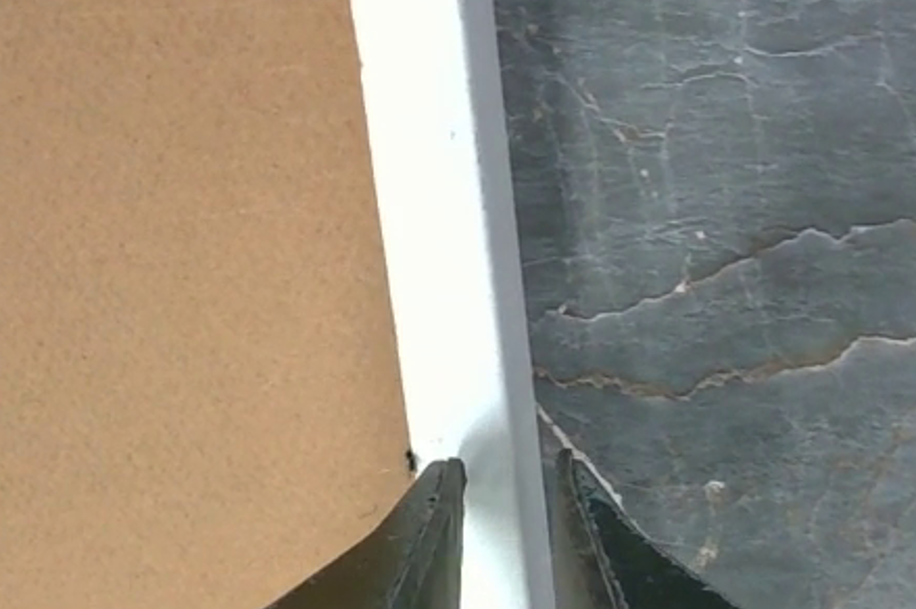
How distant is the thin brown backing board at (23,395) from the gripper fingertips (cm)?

approx. 10.0cm

